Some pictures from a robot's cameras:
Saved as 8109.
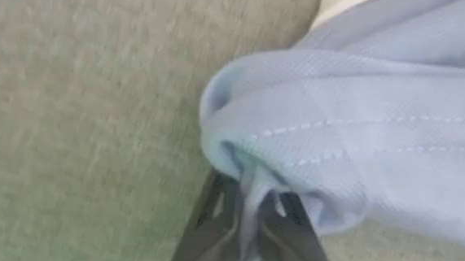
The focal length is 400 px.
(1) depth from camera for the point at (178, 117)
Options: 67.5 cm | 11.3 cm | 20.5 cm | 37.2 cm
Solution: 11.3 cm
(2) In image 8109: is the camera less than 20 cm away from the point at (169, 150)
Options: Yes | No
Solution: Yes
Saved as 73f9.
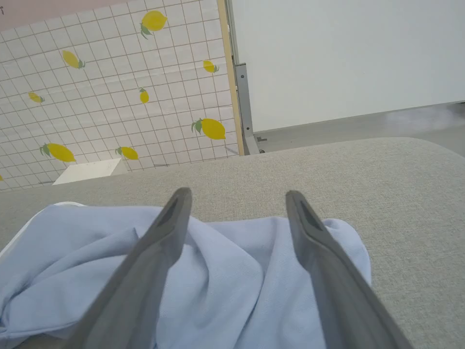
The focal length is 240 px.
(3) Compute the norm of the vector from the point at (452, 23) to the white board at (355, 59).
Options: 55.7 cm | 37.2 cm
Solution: 37.2 cm
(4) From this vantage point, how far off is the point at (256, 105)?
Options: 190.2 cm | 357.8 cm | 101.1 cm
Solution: 101.1 cm
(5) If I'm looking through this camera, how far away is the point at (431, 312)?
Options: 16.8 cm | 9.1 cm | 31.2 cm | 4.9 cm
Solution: 16.8 cm
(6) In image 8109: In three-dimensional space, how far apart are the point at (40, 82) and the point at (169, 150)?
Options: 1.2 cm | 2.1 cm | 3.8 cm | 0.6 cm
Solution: 3.8 cm
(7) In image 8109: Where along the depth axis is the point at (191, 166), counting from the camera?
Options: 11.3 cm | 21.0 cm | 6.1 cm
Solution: 11.3 cm
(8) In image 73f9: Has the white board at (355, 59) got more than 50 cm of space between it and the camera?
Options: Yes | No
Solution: Yes
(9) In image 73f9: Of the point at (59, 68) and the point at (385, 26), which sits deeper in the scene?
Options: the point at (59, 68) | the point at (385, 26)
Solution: the point at (385, 26)
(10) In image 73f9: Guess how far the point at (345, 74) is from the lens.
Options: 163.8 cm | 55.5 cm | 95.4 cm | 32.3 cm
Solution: 95.4 cm
